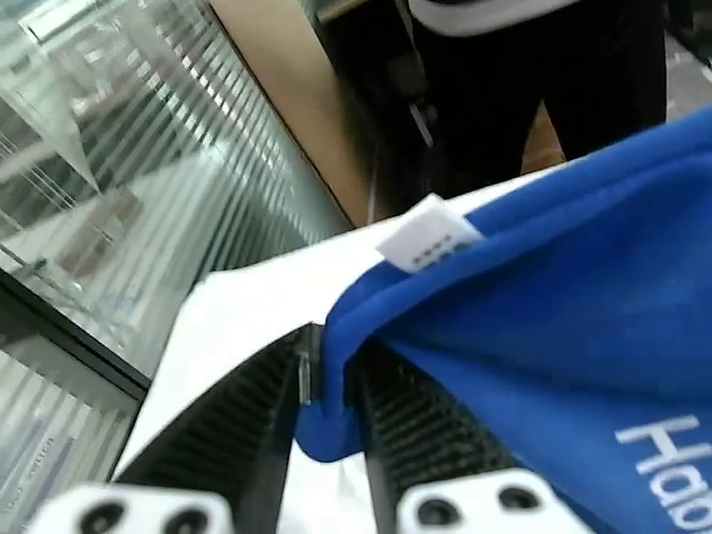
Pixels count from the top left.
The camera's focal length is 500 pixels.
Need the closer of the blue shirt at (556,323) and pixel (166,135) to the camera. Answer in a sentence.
Between the blue shirt at (556,323) and pixel (166,135), the one closer to the camera is the blue shirt at (556,323).

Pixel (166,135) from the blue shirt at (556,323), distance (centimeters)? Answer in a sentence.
As the crow flies, pixel (166,135) to the blue shirt at (556,323) is 94.2 centimeters.

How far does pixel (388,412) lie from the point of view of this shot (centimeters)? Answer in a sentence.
Looking through the camera, pixel (388,412) is about 10.1 centimeters away.

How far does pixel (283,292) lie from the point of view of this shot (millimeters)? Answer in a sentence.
The distance from the camera to pixel (283,292) is 703 millimeters.

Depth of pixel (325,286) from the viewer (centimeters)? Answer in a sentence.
The estimated depth of pixel (325,286) from the camera is 66.6 centimeters.

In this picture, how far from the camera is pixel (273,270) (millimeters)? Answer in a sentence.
Pixel (273,270) sits 756 millimeters from the camera.

